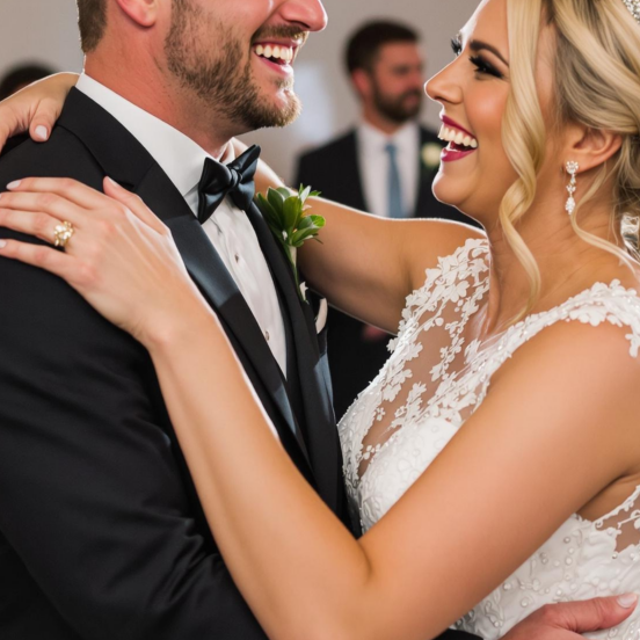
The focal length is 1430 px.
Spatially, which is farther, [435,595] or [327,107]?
[327,107]

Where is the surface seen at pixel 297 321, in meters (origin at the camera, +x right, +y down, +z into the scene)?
(-0.03, 0.00, 1.89)

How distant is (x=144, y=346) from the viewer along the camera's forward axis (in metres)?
1.53

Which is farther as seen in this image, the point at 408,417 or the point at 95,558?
the point at 408,417

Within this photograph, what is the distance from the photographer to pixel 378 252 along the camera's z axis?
229 centimetres

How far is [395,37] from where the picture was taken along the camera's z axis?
5285 millimetres

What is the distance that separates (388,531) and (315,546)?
0.09 m

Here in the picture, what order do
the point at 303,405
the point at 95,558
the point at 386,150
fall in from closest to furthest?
the point at 95,558 < the point at 303,405 < the point at 386,150

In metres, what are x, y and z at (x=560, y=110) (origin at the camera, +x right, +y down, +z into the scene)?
(0.31, -0.27, 1.82)

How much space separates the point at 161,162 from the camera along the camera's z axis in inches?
70.9

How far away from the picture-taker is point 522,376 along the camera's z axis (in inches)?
62.2

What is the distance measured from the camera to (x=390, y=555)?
1484 millimetres

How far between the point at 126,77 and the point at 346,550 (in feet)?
2.26

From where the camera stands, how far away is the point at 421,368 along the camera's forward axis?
6.70 ft

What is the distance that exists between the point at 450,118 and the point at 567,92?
18cm

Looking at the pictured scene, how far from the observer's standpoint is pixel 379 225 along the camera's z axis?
233 centimetres

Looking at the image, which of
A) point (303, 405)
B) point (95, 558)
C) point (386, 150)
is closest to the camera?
point (95, 558)

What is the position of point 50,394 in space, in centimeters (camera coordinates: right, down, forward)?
(-28, 8, 147)

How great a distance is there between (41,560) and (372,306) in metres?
0.94

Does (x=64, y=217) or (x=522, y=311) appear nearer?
(x=64, y=217)

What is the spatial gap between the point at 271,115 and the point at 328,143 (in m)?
3.29

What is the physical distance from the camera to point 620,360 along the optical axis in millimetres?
1613

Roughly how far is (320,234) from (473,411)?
22.4 inches
